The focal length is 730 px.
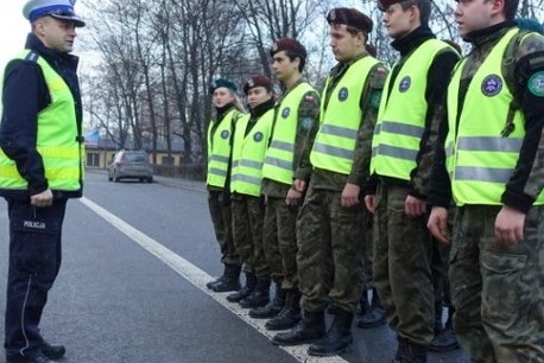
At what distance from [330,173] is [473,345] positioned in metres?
1.68

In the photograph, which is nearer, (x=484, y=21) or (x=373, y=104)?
(x=484, y=21)

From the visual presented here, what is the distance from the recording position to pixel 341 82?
4645mm

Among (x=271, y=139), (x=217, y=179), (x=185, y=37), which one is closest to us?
(x=271, y=139)

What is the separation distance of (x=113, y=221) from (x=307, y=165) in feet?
30.8

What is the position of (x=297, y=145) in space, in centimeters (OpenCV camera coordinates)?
(18, -26, 523)

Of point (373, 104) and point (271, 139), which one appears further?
point (271, 139)

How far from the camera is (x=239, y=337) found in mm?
4999

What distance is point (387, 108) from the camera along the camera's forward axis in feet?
13.2

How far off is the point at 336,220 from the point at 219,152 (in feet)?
8.28

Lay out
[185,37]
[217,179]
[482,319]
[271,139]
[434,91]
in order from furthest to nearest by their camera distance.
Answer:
[185,37], [217,179], [271,139], [434,91], [482,319]

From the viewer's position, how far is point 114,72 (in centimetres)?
4829

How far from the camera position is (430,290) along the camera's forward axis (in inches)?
152

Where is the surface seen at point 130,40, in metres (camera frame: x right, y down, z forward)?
(-8.67, -8.60, 45.41)

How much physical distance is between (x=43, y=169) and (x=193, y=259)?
4.94 meters

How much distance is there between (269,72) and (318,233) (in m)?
26.5

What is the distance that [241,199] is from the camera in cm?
628

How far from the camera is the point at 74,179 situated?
4153mm

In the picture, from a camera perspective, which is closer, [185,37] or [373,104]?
[373,104]

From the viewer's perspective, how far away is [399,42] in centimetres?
402

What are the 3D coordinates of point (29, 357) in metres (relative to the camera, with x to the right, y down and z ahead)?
(-1.36, 0.99, 4.11)

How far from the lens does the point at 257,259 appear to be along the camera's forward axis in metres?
6.01

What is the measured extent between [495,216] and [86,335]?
10.3 feet
